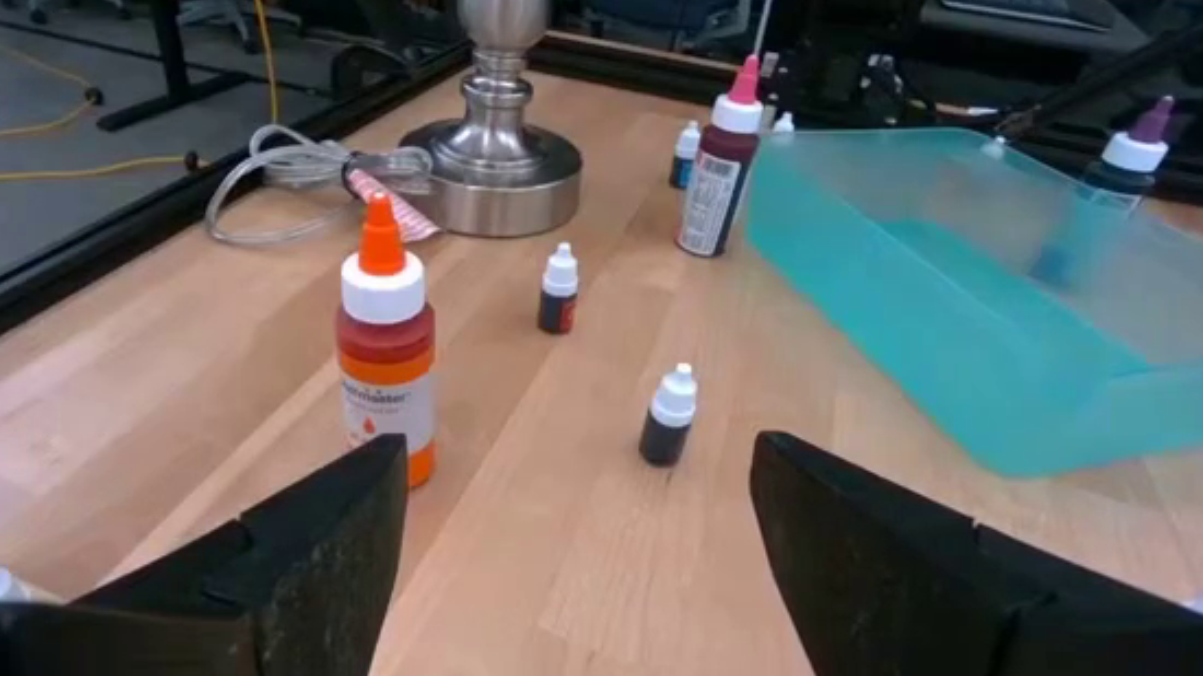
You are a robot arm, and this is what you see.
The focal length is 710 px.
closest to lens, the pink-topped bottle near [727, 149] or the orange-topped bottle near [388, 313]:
the orange-topped bottle
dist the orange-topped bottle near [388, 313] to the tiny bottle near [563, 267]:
14.4 centimeters
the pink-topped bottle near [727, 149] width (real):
3.2 centimeters
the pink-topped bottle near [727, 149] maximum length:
12.0 centimeters
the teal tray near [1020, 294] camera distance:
47.3 centimeters
